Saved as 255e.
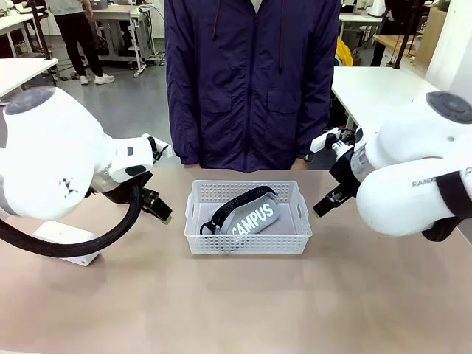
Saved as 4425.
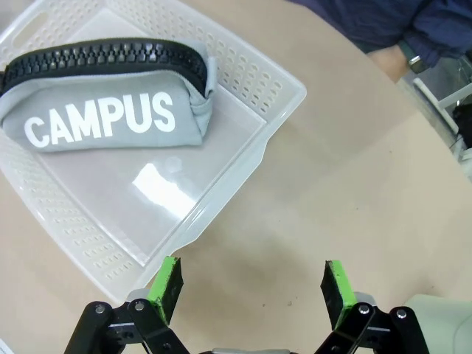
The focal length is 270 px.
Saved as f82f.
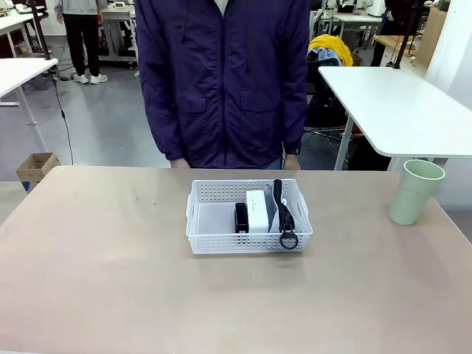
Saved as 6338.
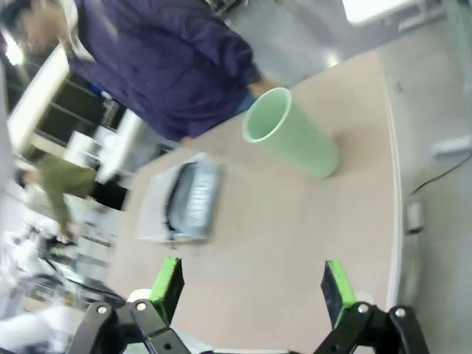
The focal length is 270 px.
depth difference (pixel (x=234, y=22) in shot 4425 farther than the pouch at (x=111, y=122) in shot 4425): 6 centimeters
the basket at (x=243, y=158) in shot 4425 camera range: 20 centimeters
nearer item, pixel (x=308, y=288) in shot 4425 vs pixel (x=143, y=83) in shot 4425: Pixel (x=143, y=83) in shot 4425
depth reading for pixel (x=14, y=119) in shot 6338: 362 centimeters
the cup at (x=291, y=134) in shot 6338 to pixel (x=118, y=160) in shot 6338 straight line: 171 centimeters
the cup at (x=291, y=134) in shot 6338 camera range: 34 centimeters
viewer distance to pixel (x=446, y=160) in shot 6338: 79 centimeters
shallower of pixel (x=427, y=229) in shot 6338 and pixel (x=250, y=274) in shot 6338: Pixel (x=250, y=274) in shot 6338
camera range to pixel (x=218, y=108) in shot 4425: 26 centimeters
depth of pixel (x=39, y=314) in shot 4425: 23 centimeters
